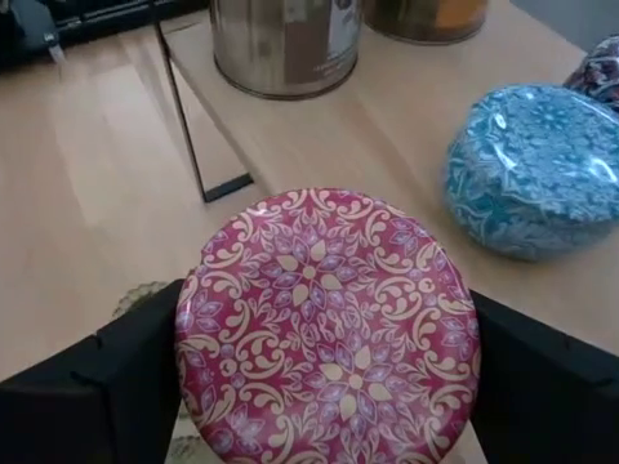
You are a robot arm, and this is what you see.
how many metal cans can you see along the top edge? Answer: there are two metal cans, both partly cut off.
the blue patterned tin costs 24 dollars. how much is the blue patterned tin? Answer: 24 dollars
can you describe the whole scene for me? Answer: a black gripper is over a light wooden surface, with a floral patterned item up close in front of the camera. a shiny blue patterned container sits off to the right, with part of a darker patterned one behind it. metal cans stand at the top, and there's some black equipment in the upper left corner.
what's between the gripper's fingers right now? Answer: it's holding a rounded pink container with a cream and purple floral pattern.
Which has the larger depth value, the pink holder @ (329, 326) or the spot at (446, 192)? Answer: The spot at (446, 192)
Judging from the image, how far is the pink holder @ (329, 326) from the spot at (248, 267)? Answer: 20 mm
